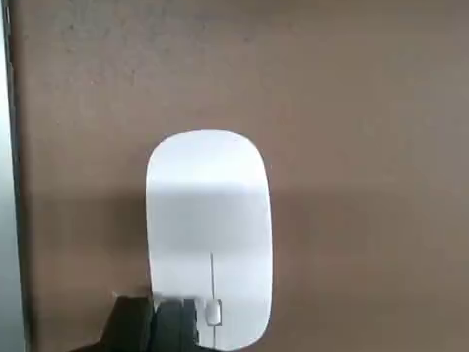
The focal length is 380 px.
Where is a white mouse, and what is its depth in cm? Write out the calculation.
Pixel: (209, 210)
Edge pixels: (147, 243), (271, 237)
Size in pixels = √((271 − 147)² + (243 − 237)²) = 124 px
Real size ≈ 6.0 cm
Distance from the camera = focal length × real size ÷ size in pixels = 380 × 6.0 ÷ 124 = 18.4 cm
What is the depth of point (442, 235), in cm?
19.9
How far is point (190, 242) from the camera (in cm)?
18.2
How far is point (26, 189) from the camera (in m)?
0.19
